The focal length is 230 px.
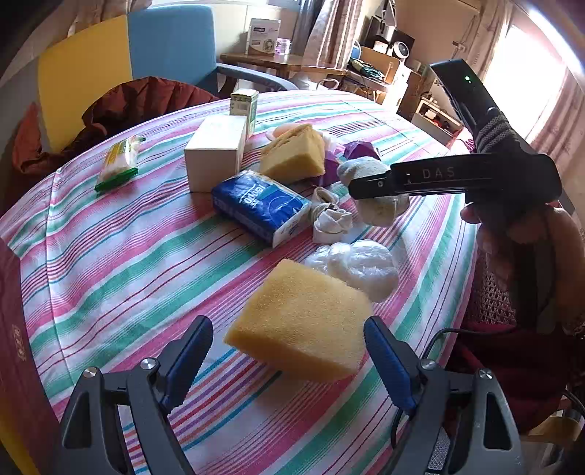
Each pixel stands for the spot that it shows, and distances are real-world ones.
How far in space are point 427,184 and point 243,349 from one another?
14.3cm

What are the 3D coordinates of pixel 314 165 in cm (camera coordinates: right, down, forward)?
(2.6, -8.6, 20.3)

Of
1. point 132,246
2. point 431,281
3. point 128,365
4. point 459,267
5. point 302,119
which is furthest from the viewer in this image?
point 302,119

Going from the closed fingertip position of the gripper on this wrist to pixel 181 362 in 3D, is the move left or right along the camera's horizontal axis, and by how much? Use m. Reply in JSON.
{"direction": "left", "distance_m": 0.041}

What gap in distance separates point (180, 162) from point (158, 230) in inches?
4.31

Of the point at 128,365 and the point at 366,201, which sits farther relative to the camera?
the point at 366,201

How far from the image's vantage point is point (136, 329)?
0.124 m

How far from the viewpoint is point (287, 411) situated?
11.3 cm

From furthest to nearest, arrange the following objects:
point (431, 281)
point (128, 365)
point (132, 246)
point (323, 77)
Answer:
point (323, 77) > point (431, 281) > point (132, 246) > point (128, 365)

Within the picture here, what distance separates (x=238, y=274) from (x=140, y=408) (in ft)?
0.410

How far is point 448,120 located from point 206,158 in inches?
113.51

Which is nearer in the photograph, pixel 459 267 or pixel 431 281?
pixel 431 281

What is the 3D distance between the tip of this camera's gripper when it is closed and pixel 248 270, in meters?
0.053

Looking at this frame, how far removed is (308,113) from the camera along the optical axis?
38.9cm

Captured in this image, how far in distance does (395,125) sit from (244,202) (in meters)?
0.546

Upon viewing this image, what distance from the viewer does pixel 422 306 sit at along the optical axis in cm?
17.4

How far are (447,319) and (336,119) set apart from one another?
422 millimetres

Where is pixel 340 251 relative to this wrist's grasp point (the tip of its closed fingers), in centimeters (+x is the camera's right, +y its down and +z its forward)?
(3.7, -3.7, 2.3)

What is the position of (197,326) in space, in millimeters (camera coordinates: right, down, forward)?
(-41, 33, 94)

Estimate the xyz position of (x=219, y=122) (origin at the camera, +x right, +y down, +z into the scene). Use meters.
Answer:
(-0.076, -0.149, 0.213)

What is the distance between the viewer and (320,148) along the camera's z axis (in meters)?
0.215

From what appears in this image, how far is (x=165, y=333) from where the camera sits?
0.128 m

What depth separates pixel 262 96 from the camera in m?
0.423

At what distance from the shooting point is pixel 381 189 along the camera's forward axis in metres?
0.163

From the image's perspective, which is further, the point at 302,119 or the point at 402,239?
the point at 302,119

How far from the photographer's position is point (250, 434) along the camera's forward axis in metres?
0.101

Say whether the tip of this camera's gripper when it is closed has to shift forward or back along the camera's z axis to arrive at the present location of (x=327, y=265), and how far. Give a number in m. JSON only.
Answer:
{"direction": "forward", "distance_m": 0.023}
